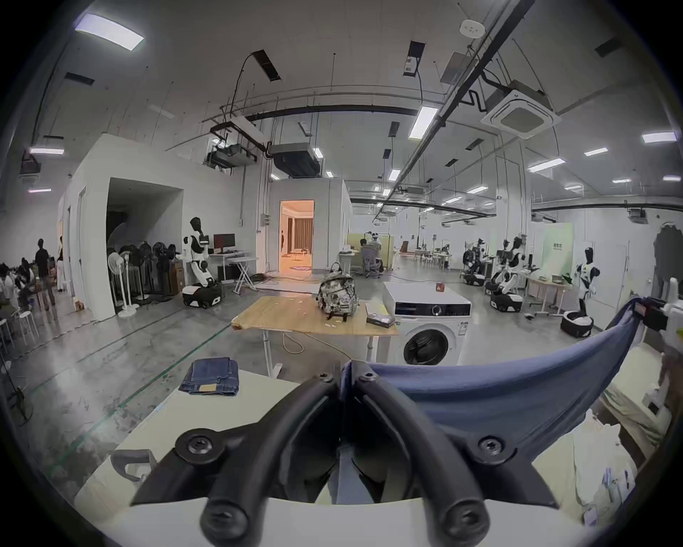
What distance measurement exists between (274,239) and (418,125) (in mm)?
5130

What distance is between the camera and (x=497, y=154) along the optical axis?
4.648 metres

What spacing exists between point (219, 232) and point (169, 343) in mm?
3831

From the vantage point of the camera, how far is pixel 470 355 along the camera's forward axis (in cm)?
205.5

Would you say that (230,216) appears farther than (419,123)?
Yes

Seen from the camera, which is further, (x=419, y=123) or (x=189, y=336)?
(x=419, y=123)

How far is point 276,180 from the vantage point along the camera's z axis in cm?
594.9

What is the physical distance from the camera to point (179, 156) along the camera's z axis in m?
3.050

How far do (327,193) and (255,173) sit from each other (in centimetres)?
230.6

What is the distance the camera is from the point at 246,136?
3.548m

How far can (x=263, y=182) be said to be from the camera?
5.488 metres

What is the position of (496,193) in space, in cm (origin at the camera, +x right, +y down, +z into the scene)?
(521.5, -269.6, 516.5)

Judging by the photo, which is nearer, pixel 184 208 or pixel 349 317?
pixel 349 317

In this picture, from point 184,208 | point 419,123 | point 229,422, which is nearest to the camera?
point 229,422

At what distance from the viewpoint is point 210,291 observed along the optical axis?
301.4cm

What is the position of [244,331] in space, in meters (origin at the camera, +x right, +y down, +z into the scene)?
(-1.298, 0.768, 2.433)

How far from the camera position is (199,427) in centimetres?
46.5

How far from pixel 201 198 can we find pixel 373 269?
5356 millimetres

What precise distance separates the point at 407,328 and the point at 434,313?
212 millimetres

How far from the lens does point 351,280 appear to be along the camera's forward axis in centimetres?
130.1

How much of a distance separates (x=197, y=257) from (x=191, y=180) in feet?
7.598

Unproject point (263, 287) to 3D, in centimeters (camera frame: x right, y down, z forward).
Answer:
(-183.6, 32.5, 452.4)

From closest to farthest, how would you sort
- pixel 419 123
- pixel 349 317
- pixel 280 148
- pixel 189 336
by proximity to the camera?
1. pixel 349 317
2. pixel 189 336
3. pixel 419 123
4. pixel 280 148
